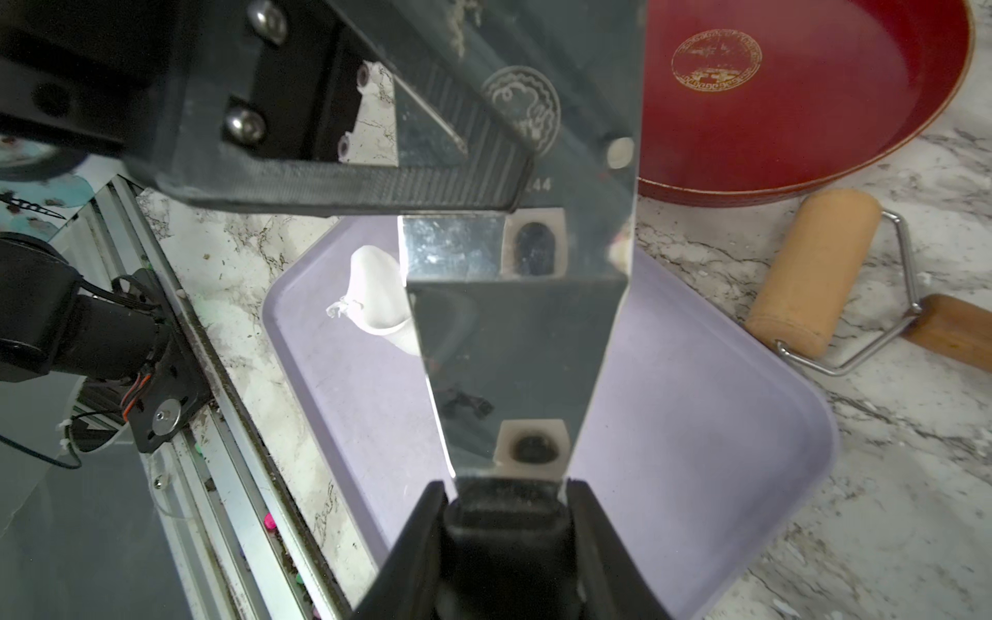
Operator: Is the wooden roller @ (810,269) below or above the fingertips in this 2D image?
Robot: above
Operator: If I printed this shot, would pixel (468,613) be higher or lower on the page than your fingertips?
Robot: lower
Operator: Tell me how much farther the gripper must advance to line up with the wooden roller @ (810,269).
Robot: 12.7 centimeters
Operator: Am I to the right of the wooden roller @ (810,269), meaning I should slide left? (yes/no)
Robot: no
